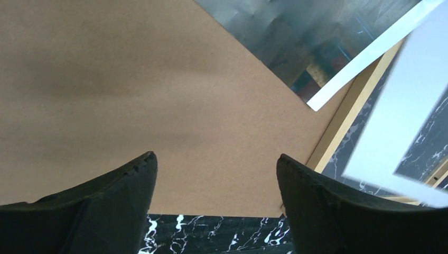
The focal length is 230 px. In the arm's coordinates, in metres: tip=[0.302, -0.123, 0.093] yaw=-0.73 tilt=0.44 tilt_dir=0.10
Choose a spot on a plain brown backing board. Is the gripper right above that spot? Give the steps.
Plain brown backing board: pixel (131, 79)
Spot straight below the gripper: (193, 107)
Gap right in the image ≈ -0.048 m
Gap up in the image ≈ 0.031 m
Image right, in the arm's axes = (cos(yaw), sin(yaw)) = (cos(-0.73), sin(-0.73)) = (0.745, -0.667)
Image up, in the arm's axes = (-sin(yaw), cos(yaw)) = (0.667, 0.745)
Move = gap right × image right + gap up × image up = -0.048 × (0.745, -0.667) + 0.031 × (0.667, 0.745) = (-0.015, 0.055) m
New position = tip + move = (0.302, -0.123) + (-0.015, 0.055) = (0.287, -0.068) m
Distance to move = √((-0.015)² + 0.055²) = 0.057 m
Lined up (within 0.02 m)? 0.057 ≥ 0.02, so no
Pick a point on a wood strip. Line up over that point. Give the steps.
Wood strip: pixel (367, 79)
Spot straight below the gripper: (193, 107)
Gap right in the image ≈ 0.183 m
Gap up in the image ≈ 0.014 m
Image right, in the arm's axes = (cos(yaw), sin(yaw)) = (cos(-0.73), sin(-0.73)) = (0.745, -0.667)
Image up, in the arm's axes = (-sin(yaw), cos(yaw)) = (0.667, 0.745)
Move = gap right × image right + gap up × image up = 0.183 × (0.745, -0.667) + 0.014 × (0.667, 0.745) = (0.146, -0.112) m
New position = tip + move = (0.302, -0.123) + (0.146, -0.112) = (0.448, -0.235) m
Distance to move = √(0.146² + (-0.112)²) = 0.184 m
Lined up before moving (within 0.02 m)? 0.184 ≥ 0.02, so no
